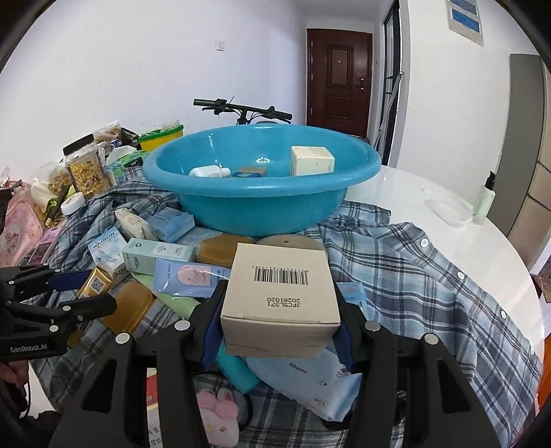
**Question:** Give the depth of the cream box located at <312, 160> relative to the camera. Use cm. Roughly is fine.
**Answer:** 28 cm

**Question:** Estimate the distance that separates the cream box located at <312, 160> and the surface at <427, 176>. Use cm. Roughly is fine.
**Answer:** 158 cm

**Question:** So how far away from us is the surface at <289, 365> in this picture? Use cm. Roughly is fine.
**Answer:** 12 cm

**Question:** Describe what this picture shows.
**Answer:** A robot gripper is in front of a cluttered table covered with a dark checked cloth, with many small items and a big blue tub on it, in a white-walled room.

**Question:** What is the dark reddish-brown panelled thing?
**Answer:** It is a closed door.

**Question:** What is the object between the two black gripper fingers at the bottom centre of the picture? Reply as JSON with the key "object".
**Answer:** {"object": "beige box with a barcode"}

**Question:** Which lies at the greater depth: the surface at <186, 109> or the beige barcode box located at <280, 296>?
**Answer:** The surface at <186, 109>

